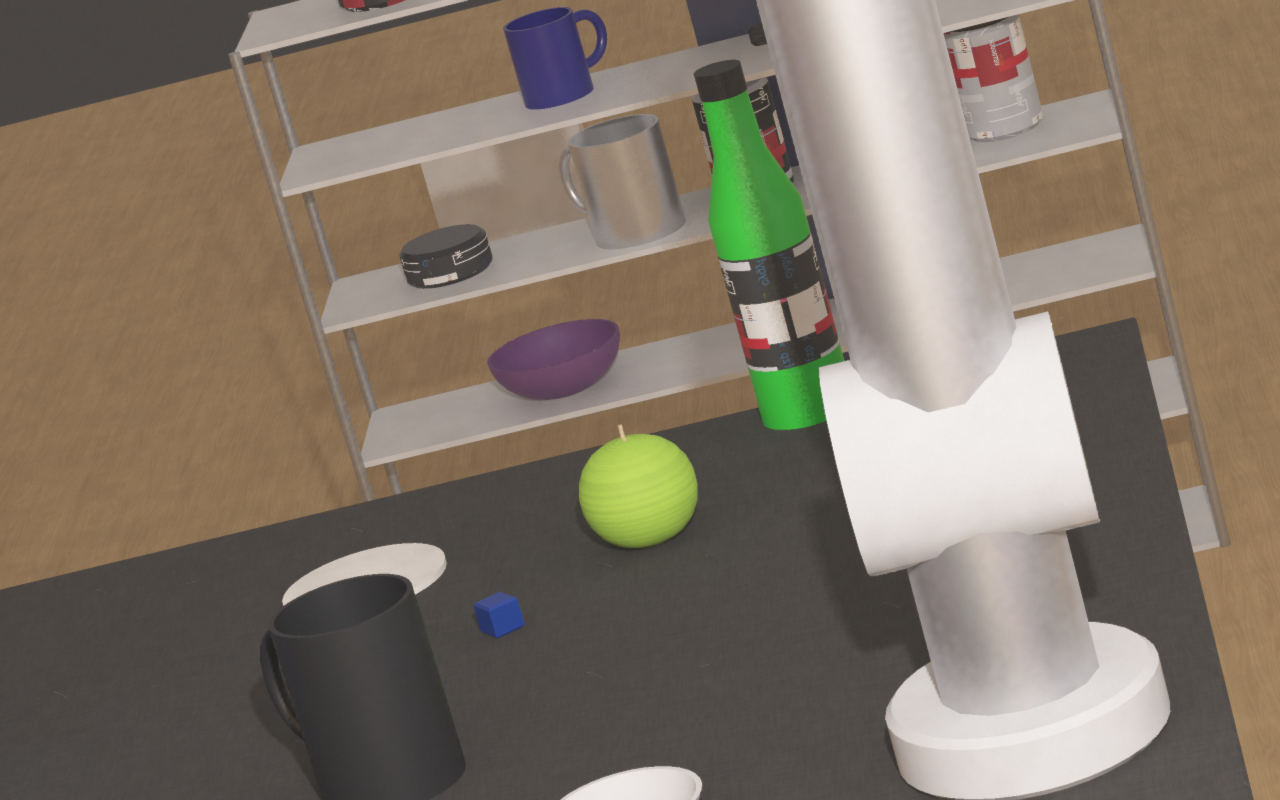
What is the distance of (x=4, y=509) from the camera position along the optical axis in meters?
5.318

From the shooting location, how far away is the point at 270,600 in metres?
2.734

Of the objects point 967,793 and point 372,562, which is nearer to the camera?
point 967,793

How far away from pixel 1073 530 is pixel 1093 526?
0.011 meters

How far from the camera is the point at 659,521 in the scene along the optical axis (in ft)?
8.584

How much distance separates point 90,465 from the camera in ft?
17.697

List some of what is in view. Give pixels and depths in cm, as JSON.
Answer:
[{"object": "mug", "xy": [363, 690], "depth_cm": 234.2}, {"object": "bottle", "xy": [766, 258], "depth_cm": 274.2}]

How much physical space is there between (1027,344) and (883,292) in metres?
0.079

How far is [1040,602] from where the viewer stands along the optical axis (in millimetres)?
2169

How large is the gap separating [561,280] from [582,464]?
2795mm

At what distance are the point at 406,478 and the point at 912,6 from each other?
2.980 meters

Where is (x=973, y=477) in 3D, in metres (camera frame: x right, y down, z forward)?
(0.160, 0.037, 2.129)

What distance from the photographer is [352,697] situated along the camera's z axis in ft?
7.685

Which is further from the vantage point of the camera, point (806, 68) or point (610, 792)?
point (610, 792)

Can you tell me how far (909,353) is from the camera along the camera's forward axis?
2125 millimetres

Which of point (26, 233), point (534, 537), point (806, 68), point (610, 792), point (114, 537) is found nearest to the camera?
point (806, 68)

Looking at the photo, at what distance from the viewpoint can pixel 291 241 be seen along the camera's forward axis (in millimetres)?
4118

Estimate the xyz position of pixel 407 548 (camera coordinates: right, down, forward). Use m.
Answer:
(-0.144, 0.092, 2.746)
